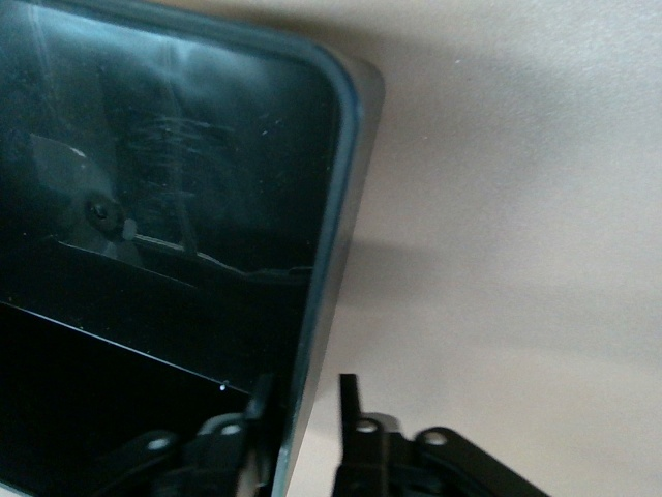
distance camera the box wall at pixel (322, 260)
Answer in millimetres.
93 millimetres

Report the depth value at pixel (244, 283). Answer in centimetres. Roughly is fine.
24 centimetres

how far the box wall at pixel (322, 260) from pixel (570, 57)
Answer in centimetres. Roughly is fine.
13 centimetres

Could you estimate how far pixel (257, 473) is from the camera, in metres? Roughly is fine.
0.13 metres

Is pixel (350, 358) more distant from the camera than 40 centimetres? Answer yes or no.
No

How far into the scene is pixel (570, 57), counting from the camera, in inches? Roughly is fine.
6 inches

